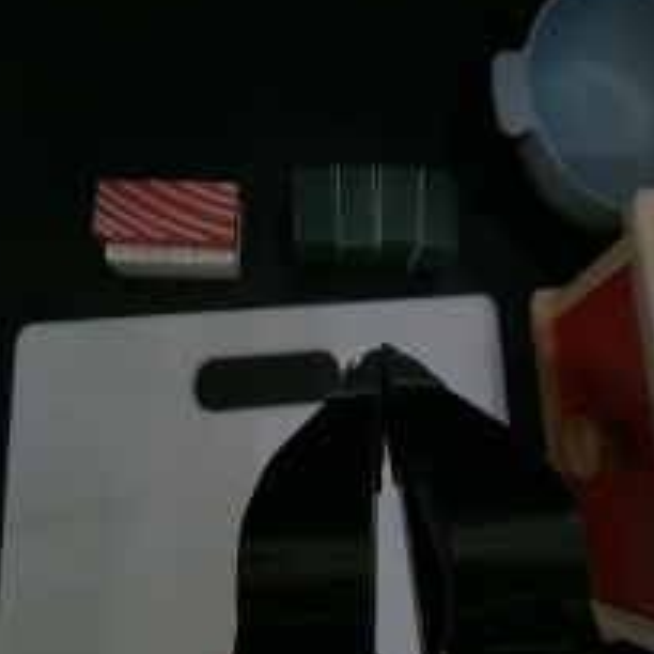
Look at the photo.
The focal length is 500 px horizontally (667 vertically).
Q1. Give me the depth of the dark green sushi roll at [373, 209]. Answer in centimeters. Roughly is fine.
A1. That's 28 centimeters.

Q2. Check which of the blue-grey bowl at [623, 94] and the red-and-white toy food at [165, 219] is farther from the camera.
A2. That would be the blue-grey bowl.

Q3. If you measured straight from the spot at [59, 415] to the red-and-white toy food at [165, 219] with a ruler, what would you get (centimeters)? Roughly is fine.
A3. Around 10 centimeters.

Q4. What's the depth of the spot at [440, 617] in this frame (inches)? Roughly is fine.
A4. 4 inches.

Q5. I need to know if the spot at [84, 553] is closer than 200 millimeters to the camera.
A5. no

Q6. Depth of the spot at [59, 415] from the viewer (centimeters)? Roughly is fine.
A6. About 29 centimeters.

